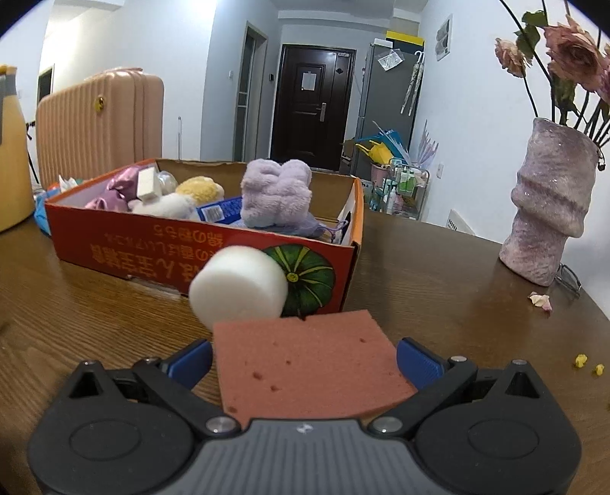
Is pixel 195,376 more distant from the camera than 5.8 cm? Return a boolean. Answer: true
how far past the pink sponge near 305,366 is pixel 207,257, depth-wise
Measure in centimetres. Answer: 5.9 cm
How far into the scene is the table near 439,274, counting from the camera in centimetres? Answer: 31.0 cm
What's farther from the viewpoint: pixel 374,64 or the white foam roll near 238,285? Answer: pixel 374,64
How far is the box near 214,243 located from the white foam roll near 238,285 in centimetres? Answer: 4.4 cm
